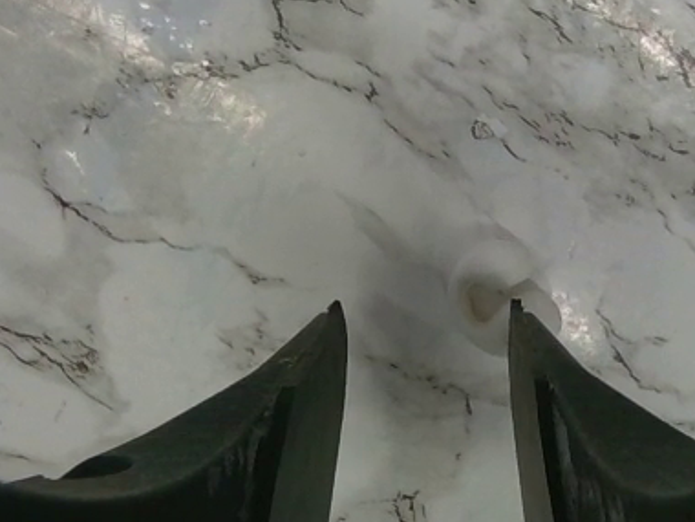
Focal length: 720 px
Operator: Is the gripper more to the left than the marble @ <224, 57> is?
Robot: No
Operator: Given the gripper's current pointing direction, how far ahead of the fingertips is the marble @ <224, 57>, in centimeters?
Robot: 4.0 cm
